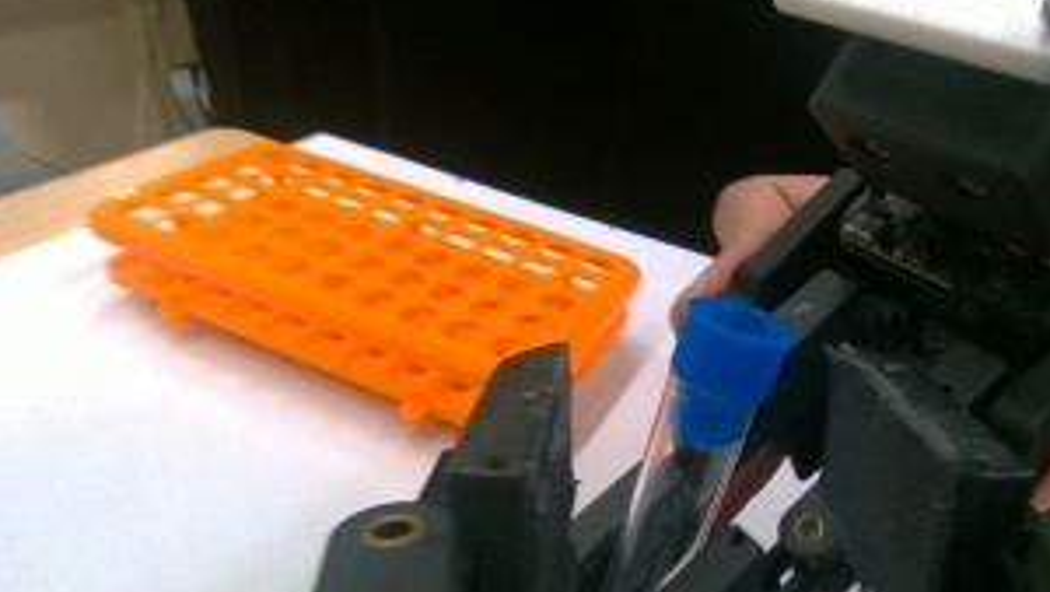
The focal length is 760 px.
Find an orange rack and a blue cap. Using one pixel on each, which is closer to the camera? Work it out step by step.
Orange rack: pixel (390, 281), depth: about 34.0 cm
Blue cap: pixel (733, 345), depth: about 10.5 cm
Compare the depths: 10.5 < 34.0
Closer to the camera: blue cap
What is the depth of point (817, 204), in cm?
16.9
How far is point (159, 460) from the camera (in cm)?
30.3
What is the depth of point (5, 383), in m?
0.33
